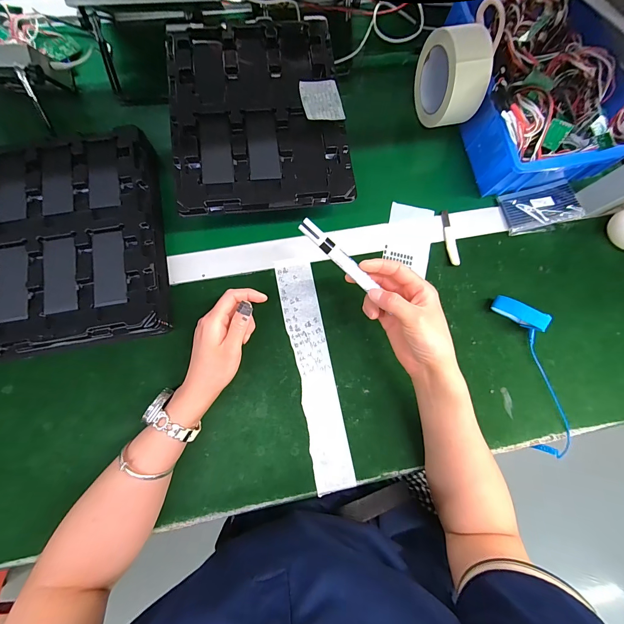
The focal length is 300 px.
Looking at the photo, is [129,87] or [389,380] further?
[129,87]

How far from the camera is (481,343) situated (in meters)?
0.43

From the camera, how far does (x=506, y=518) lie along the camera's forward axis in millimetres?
348

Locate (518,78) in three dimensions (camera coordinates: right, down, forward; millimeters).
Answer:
(284, -321, 419)

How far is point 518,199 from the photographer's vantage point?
17.92 inches

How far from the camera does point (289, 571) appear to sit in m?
0.24

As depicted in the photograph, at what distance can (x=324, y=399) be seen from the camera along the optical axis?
40.1cm

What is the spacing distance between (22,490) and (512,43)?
0.83 metres

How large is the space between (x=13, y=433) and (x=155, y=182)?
0.36 meters

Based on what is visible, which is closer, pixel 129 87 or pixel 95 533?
pixel 95 533

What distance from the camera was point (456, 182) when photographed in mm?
500

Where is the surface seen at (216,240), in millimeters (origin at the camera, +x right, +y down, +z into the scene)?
(-151, -113, 481)

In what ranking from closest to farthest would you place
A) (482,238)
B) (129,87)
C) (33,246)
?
(33,246), (482,238), (129,87)

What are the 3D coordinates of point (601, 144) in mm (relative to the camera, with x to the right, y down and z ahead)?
(363, -210, 382)

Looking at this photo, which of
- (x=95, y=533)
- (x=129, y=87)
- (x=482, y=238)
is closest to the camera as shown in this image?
(x=95, y=533)

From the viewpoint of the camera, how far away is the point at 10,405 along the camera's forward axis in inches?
14.78

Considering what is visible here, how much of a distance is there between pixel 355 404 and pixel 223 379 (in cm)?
17.3

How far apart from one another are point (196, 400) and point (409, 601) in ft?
0.83

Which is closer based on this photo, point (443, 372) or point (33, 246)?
point (443, 372)

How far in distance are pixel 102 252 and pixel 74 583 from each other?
0.34m

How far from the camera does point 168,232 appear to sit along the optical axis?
44.4 centimetres

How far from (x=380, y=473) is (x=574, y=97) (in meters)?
0.57

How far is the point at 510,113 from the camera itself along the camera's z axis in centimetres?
37.8
